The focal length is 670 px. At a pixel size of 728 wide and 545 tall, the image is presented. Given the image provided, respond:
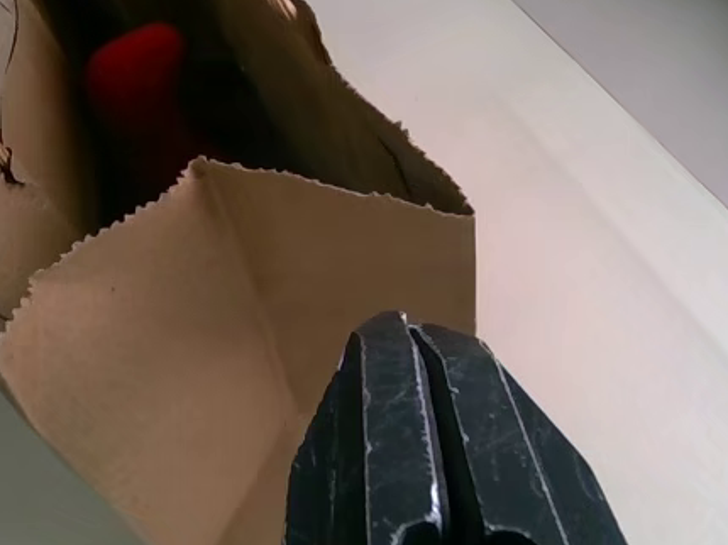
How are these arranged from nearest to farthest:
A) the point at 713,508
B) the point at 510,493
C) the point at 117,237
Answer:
1. the point at 510,493
2. the point at 117,237
3. the point at 713,508

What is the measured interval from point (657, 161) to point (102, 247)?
0.26m

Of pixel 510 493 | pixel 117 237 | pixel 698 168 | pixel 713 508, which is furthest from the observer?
pixel 698 168

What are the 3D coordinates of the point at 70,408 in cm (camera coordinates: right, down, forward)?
(-5.0, 2.3, 11.2)

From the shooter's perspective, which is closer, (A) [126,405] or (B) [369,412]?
(B) [369,412]

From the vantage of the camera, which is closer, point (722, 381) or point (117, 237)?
point (117, 237)

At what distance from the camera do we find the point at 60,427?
0.364 ft

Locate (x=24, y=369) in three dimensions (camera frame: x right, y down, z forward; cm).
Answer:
(-5.2, 1.5, 10.1)

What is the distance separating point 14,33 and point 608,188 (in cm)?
22.9

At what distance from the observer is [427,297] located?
0.13 metres

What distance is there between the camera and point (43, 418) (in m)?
0.11

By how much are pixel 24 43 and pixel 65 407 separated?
0.10 metres

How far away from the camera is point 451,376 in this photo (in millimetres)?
73

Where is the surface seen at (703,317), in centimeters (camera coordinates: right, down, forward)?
(12.8, 1.7, 25.2)

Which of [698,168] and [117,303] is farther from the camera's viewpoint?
[698,168]

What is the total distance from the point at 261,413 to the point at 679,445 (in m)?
0.14

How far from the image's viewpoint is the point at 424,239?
0.12 meters

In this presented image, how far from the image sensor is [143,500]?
13.9 centimetres

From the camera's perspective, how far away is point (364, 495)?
0.194ft

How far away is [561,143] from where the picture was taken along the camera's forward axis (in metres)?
0.30

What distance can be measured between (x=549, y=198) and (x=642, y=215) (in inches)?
1.52

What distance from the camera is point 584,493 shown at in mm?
62

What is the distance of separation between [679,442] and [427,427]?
19.0cm
